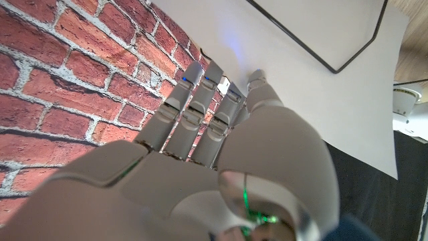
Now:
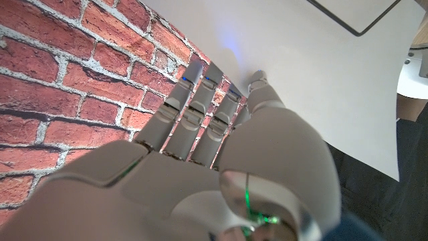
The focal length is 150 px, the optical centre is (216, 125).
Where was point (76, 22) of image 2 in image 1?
[48, 27]
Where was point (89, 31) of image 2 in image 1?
[64, 38]
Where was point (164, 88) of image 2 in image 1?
[145, 102]
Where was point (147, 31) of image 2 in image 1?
[131, 43]
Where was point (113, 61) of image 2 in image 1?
[89, 71]
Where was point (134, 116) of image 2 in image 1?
[109, 130]
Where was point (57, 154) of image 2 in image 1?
[4, 174]
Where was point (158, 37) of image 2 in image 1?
[142, 51]
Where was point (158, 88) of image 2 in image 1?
[138, 102]
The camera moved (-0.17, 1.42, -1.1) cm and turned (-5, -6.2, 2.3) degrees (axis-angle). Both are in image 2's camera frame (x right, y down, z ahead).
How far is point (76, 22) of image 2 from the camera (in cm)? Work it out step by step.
In image 1: (48, 27)
Lens distortion: small, but non-square pixels can throw off triangulation
Estimated depth ~ 34.8 cm
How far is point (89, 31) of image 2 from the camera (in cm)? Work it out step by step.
In image 1: (64, 38)
Lens distortion: small, but non-square pixels can throw off triangulation
Estimated depth ~ 37.0 cm
